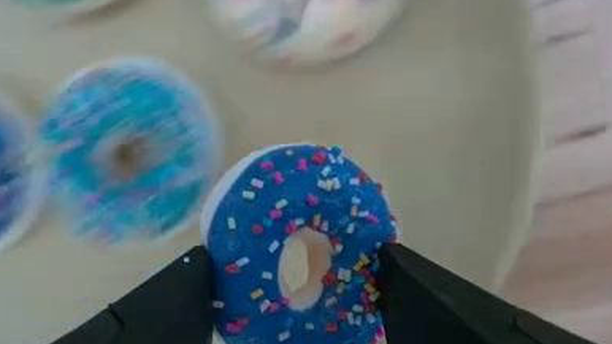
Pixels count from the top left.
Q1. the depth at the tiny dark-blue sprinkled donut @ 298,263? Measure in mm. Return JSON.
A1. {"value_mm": 104}

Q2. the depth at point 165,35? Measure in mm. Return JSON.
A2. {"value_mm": 135}

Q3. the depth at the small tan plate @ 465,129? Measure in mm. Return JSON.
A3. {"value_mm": 139}

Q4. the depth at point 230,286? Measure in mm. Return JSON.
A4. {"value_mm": 96}

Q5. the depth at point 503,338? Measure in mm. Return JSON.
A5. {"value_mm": 69}

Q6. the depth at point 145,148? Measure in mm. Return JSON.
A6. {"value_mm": 127}

